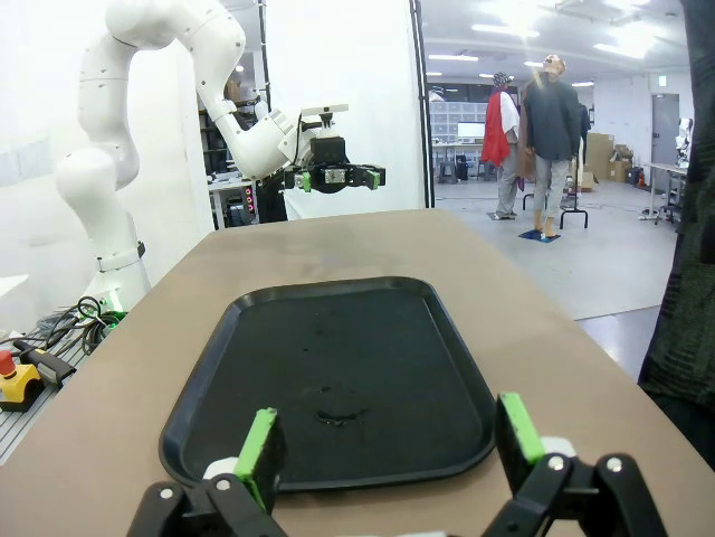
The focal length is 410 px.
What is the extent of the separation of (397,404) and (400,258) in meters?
0.34

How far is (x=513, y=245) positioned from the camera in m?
3.46

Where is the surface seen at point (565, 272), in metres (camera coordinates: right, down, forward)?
(1.634, -0.070, 2.798)

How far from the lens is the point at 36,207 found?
1778 millimetres

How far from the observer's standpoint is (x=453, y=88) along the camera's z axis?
17.038ft

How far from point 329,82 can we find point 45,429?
2.33m

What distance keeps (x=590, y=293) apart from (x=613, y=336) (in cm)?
57.1

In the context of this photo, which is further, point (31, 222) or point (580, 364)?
point (31, 222)

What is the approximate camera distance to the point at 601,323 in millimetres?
2070

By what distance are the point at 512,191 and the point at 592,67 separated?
3.13 metres

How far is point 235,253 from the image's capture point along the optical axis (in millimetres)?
752

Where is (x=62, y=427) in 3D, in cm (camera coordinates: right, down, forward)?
(-26.6, 13.5, 29.3)

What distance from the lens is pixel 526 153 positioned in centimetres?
361.8

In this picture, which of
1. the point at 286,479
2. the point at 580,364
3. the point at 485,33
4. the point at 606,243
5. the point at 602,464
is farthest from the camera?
the point at 485,33

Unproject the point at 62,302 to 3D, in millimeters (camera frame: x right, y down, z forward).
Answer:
(-1695, 123, 1979)

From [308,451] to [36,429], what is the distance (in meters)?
0.28

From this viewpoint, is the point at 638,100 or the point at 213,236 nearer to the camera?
the point at 213,236

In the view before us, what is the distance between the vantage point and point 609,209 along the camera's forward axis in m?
4.37

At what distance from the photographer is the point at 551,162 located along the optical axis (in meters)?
3.35

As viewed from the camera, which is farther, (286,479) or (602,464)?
(286,479)

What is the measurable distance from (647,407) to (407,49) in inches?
91.46

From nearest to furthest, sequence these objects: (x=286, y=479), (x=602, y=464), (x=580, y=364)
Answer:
(x=602, y=464), (x=286, y=479), (x=580, y=364)

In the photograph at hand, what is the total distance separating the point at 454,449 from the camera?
0.25 meters
